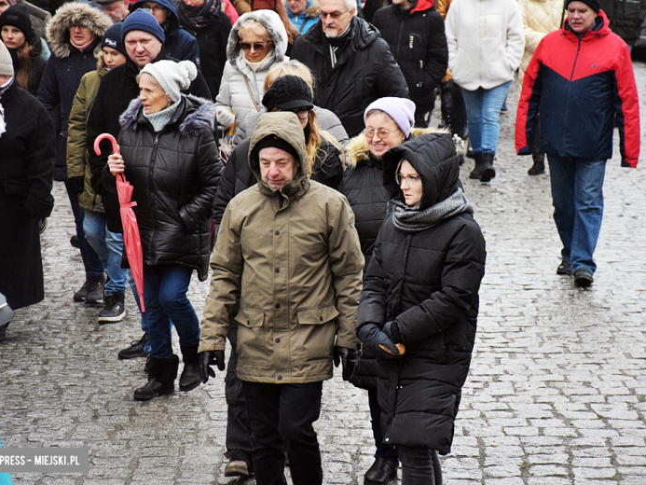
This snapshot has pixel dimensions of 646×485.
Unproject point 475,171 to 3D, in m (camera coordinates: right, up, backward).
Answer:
(1.84, 0.86, -22.24)

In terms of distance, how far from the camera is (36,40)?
1604cm

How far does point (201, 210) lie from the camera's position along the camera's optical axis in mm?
11499

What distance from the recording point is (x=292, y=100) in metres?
9.87

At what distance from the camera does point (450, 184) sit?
27.8 feet

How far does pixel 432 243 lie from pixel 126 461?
272 cm

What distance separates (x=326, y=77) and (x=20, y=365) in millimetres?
3118

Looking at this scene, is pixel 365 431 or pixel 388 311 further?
pixel 365 431

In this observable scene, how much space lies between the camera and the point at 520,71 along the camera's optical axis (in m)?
27.8

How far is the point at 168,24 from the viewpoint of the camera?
15.2 m

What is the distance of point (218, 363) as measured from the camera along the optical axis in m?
8.73

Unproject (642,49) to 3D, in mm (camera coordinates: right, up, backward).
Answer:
(6280, 3781, -36286)

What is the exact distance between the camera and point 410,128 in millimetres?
9914

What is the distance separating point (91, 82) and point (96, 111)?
1.46 metres

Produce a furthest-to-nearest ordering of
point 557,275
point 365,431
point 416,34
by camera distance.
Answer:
point 416,34
point 557,275
point 365,431

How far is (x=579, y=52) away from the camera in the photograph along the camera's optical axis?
15.7 meters

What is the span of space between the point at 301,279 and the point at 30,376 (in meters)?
4.37

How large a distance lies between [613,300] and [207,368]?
680 cm

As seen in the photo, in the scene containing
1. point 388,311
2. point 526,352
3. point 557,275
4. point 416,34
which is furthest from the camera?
point 416,34

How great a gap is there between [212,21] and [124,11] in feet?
3.09

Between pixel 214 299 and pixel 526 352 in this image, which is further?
pixel 526 352

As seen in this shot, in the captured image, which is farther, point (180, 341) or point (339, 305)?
point (180, 341)

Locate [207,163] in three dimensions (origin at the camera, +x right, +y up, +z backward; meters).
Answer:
(-0.72, 0.49, -11.44)
